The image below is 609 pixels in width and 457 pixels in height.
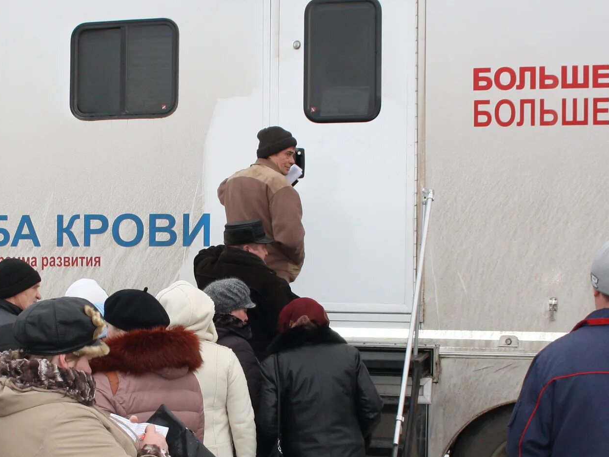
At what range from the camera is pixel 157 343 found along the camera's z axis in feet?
12.0

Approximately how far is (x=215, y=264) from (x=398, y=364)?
3.81 ft

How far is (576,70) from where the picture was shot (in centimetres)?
578

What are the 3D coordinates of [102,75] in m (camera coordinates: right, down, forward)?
(-1.16, -0.88, 6.05)

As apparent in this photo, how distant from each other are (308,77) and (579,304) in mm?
1886

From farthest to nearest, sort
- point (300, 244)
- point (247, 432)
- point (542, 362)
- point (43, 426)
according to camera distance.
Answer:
point (300, 244) → point (247, 432) → point (542, 362) → point (43, 426)

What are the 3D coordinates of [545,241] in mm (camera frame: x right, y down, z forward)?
(1263, 80, 5722)

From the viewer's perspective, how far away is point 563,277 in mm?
5681

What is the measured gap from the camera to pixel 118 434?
109 inches

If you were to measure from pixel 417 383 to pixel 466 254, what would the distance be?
846 mm

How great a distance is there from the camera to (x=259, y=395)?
454 cm

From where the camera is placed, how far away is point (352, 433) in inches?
178

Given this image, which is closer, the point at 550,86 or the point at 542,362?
the point at 542,362

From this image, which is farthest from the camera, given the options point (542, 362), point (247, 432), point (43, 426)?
point (247, 432)

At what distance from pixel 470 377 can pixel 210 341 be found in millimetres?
1983

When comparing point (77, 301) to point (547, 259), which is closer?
point (77, 301)

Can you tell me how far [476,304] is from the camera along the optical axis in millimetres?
5715

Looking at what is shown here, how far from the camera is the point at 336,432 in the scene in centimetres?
447

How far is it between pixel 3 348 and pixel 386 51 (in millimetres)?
2734

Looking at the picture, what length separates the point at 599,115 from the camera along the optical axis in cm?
576

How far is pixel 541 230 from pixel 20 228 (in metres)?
2.90

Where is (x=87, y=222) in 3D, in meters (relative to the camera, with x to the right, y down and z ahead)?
(-1.24, -0.03, 5.94)

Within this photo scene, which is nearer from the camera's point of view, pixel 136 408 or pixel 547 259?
pixel 136 408
